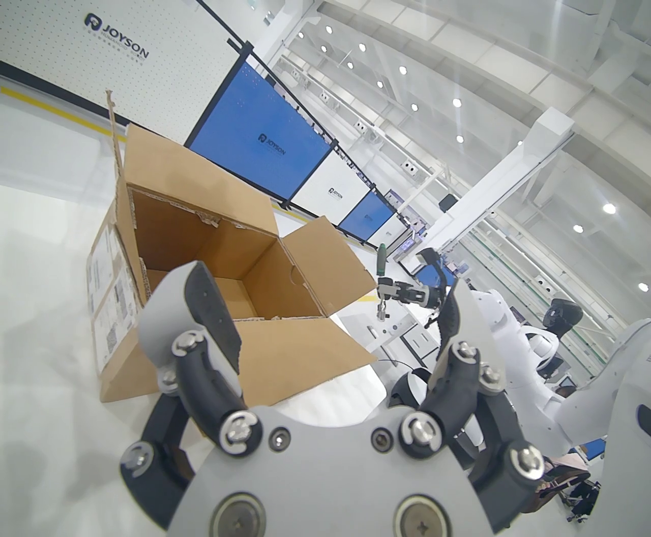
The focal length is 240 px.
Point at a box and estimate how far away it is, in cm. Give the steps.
Position in the image: (177, 209)
Opposite edges: (88, 262), (366, 271)
Span in pixels = sqrt((366 - 88)**2 + (271 - 262)**2) = 278 px
True span ~ 46.9 cm
Distance from the camera = focal length * true span / span in pixels = 240 * 46.9 / 278 = 40.5 cm
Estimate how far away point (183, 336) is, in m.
0.078
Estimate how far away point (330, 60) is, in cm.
676.1
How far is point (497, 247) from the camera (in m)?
6.877
